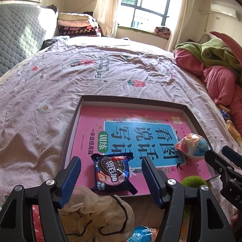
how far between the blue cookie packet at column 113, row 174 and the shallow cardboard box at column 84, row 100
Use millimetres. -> Straight line: 196mm.
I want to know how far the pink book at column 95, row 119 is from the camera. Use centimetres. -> I'd say 26.0cm.
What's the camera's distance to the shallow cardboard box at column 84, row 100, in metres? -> 0.279m from the camera.
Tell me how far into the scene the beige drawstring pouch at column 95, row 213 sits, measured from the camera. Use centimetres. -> 8.5cm, roughly.
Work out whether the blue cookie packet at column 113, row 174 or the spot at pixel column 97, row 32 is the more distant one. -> My answer is the spot at pixel column 97, row 32.
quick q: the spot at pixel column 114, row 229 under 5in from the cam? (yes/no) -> Yes.
